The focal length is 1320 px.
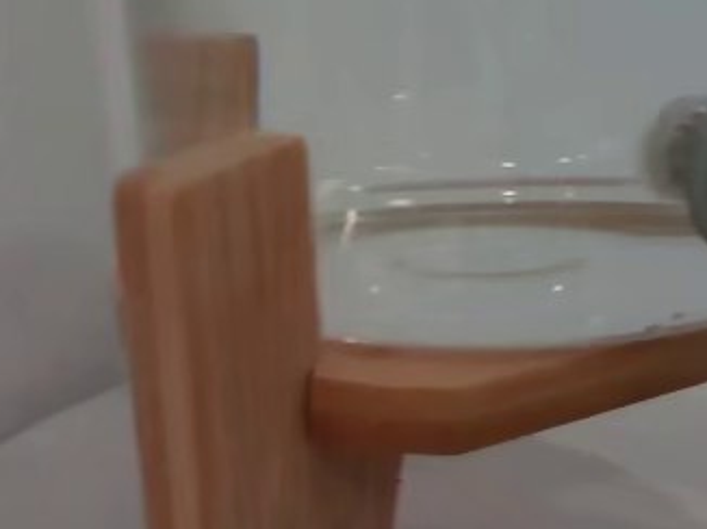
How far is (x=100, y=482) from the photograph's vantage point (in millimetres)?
410

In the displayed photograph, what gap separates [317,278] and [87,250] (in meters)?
0.26

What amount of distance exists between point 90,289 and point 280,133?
0.895 feet

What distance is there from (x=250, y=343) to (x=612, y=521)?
0.20 metres

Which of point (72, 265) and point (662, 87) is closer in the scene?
point (662, 87)

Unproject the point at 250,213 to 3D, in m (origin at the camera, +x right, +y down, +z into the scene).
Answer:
(-0.016, -0.008, 0.207)

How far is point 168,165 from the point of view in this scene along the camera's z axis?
0.20m

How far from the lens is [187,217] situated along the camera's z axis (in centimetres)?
19.7

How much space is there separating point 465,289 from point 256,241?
0.06m

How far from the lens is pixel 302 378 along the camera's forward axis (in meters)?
0.22

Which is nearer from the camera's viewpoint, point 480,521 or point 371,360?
point 371,360

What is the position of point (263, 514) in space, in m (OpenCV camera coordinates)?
(-0.015, 0.041, 0.222)

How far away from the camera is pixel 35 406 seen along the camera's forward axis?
46.4 centimetres

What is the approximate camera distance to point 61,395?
1.548 ft

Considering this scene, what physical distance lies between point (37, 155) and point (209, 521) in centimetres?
26.0

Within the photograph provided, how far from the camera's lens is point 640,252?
23.7cm

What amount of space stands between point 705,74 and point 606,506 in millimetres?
197

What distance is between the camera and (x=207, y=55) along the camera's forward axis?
231 mm

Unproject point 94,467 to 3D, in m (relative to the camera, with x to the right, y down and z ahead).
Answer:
(-0.082, 0.064, 0.419)

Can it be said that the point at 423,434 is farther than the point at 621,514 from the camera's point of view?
No

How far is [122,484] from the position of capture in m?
0.41
